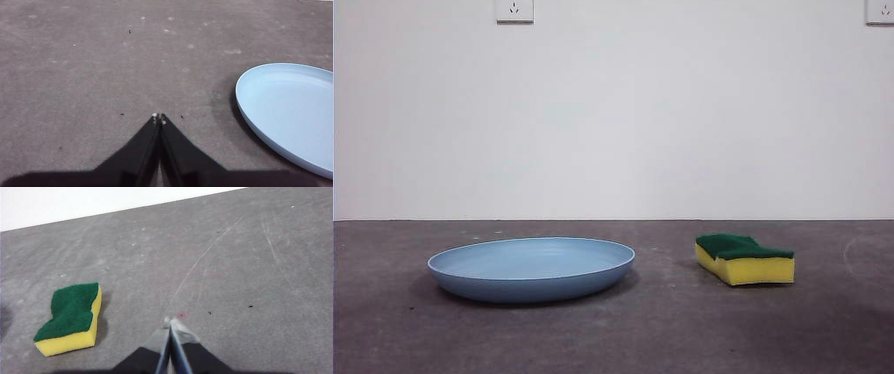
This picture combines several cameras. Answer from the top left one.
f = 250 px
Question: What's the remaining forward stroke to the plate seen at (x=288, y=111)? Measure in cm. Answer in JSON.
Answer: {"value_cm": 18}

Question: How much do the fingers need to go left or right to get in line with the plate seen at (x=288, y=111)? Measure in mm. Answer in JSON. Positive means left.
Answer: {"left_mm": -168}

